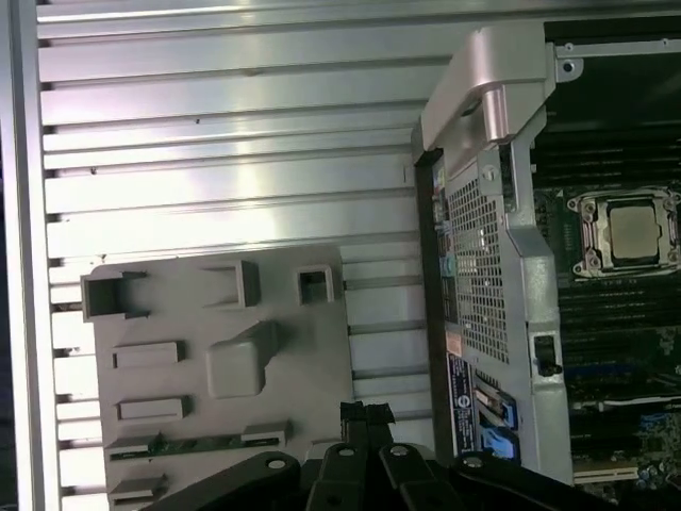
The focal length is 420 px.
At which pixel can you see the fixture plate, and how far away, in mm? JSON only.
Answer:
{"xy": [310, 341], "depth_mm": 362}

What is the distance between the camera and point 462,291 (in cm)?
30.3

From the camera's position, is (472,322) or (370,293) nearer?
(472,322)

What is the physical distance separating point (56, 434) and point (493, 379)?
1.195 ft

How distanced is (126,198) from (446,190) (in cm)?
27.5

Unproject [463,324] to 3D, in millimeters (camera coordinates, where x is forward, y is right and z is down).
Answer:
(305, 89, 46)

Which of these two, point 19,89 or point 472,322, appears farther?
point 19,89

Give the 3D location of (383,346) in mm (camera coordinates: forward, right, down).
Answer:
(370, 38, 75)

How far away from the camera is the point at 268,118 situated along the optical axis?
37.6cm

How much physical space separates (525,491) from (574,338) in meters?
0.30

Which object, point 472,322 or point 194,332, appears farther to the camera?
point 194,332

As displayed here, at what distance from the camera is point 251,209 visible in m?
0.37

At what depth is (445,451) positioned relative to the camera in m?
0.35

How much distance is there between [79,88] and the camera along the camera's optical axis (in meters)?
0.37

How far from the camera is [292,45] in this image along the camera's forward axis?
37.8 cm

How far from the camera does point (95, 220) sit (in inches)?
14.50

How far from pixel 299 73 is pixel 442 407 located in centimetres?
31.6

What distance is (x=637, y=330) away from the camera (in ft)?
1.17
